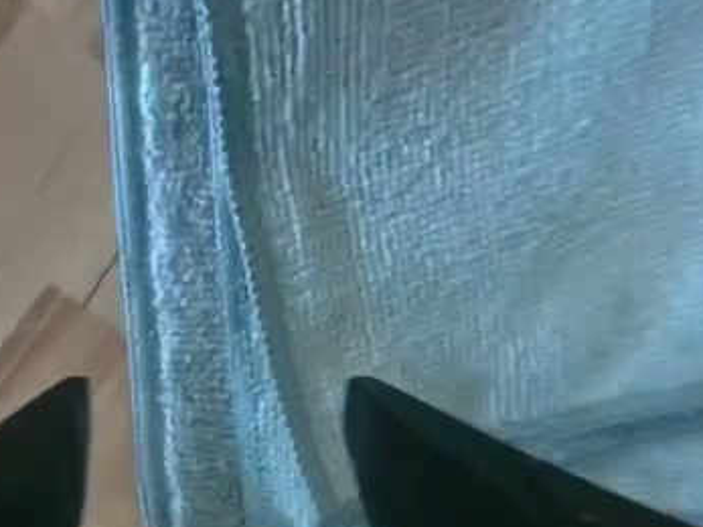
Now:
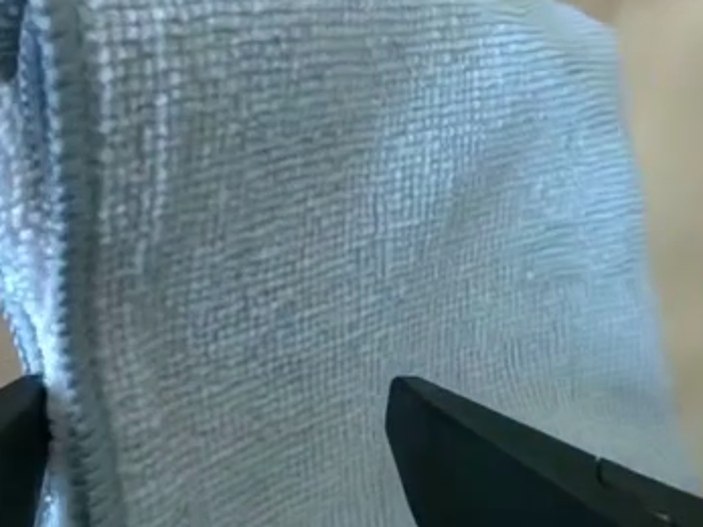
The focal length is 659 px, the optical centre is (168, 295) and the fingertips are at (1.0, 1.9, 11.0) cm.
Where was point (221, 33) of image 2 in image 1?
out of view
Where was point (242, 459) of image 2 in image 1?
[403, 281]
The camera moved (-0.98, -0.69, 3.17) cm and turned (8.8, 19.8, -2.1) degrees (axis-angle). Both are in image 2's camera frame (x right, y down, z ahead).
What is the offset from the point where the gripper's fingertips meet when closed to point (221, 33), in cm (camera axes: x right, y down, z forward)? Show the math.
Same point in image 1: out of view, so can't triangulate
Depth by eye: about 9.8 cm
Right of the camera = (x - centre x) * depth / focal length = (221 - 168) * 9.8 / 659 = 0.8 cm
Down from the camera = (y - centre y) * depth / focal length = (33 - 295) * 9.8 / 659 = -3.9 cm
From the fingertips = (right, down, depth) - fingertips = (0.8, -3.9, 9.8) - (1.0, 1.9, 11.0) = (-0.2, -5.8, -1.2) cm
Between the fingers? no
